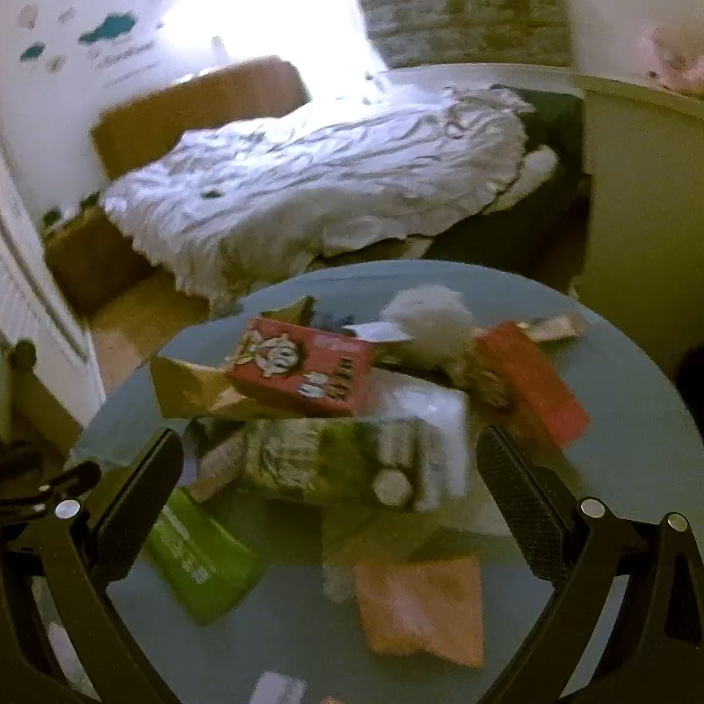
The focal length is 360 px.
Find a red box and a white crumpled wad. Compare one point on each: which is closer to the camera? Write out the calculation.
Red box: pixel (302, 374), depth ≈ 22.5 cm
White crumpled wad: pixel (431, 312), depth ≈ 25.6 cm
Depths: 22.5 < 25.6
Closer: red box
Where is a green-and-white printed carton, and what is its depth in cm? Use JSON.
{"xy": [340, 462], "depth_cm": 18.1}
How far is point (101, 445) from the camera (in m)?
0.298
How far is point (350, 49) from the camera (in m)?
1.843
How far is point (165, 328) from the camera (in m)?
1.496
